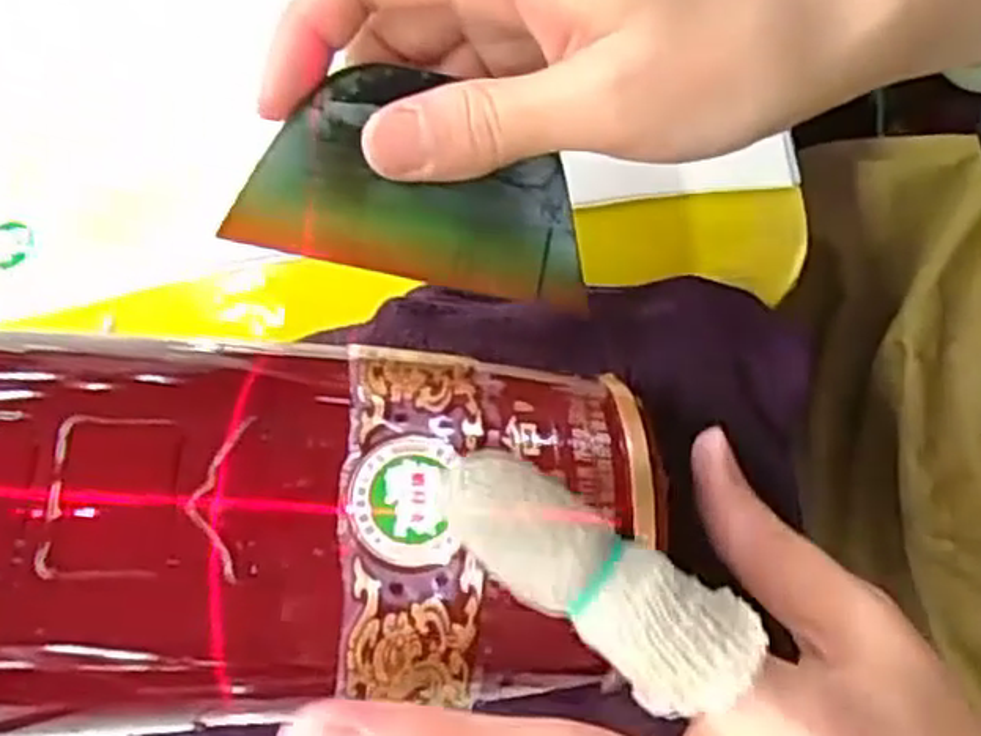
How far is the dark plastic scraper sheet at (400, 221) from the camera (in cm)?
25.4
